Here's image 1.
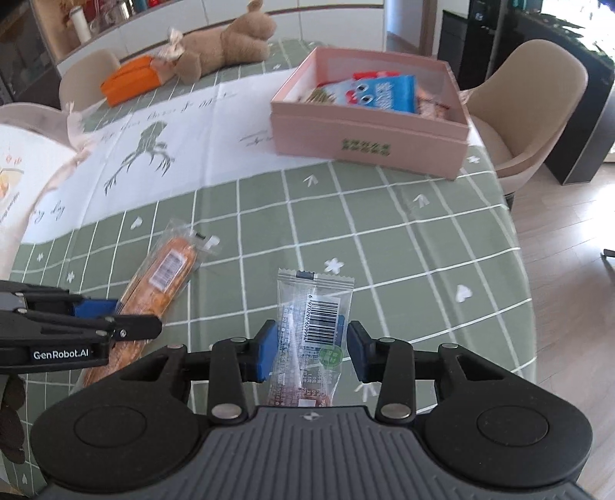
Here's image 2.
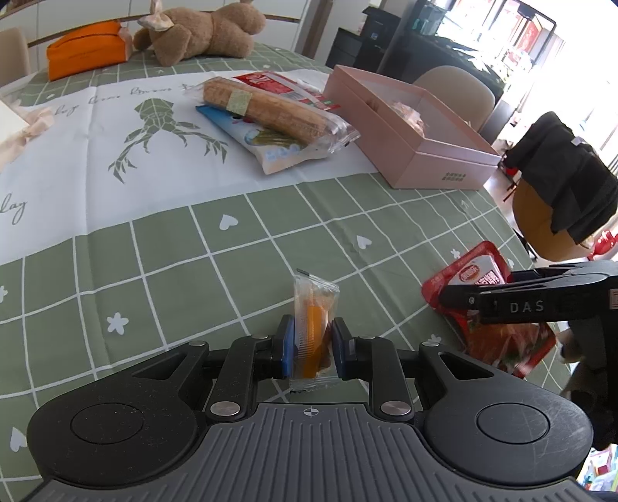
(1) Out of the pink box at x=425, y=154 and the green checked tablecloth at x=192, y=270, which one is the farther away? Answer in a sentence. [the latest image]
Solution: I think the pink box.
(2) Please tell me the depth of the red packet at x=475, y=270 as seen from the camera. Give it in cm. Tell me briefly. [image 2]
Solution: Roughly 20.5cm.
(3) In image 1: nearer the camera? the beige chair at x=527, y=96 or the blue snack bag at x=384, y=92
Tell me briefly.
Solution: The blue snack bag.
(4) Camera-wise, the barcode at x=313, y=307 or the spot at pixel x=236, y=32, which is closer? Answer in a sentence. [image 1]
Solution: The barcode at x=313, y=307 is closer.
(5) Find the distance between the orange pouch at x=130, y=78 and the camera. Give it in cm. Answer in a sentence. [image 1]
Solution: Its depth is about 44.8cm.
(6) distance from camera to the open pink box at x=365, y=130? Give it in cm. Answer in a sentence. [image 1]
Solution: It's about 25.2cm away.
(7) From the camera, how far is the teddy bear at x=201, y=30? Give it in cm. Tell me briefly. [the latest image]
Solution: About 35.5cm.
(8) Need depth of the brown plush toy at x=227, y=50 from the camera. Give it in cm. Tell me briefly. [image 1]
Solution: Estimated at 45.0cm.
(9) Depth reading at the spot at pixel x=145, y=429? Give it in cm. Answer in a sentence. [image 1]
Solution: Its depth is about 4.5cm.
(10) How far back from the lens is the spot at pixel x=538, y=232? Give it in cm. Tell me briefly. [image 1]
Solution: About 113.8cm.
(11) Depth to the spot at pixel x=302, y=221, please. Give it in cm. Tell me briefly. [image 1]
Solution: Roughly 25.6cm from the viewpoint.
